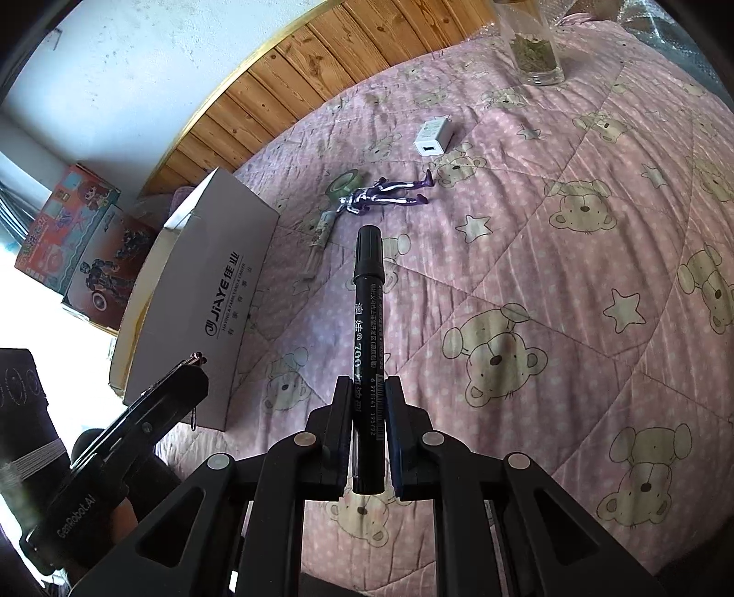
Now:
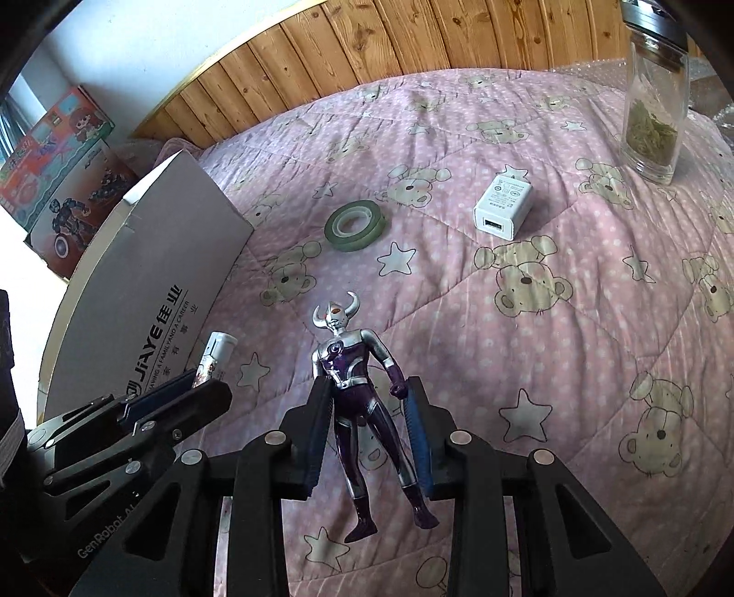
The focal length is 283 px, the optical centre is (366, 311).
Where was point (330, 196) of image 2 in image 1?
[328, 175]
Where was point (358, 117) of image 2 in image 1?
[332, 124]
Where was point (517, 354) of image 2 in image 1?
[459, 201]
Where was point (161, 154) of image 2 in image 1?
[173, 203]
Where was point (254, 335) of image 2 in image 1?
[298, 264]
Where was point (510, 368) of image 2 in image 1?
[456, 209]
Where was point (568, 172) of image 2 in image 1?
[477, 104]
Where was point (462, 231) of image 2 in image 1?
[413, 159]
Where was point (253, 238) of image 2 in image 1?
[281, 219]
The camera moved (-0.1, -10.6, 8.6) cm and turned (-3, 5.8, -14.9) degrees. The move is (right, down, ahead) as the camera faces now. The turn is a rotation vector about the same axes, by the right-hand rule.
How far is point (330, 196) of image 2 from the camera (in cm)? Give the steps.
Same point in image 1: (328, 175)
Lens distortion: too large to triangulate
Depth: about 25.2 cm
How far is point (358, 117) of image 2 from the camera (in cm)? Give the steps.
Same point in image 1: (332, 124)
Lens distortion: too large to triangulate
Depth: about 33.5 cm
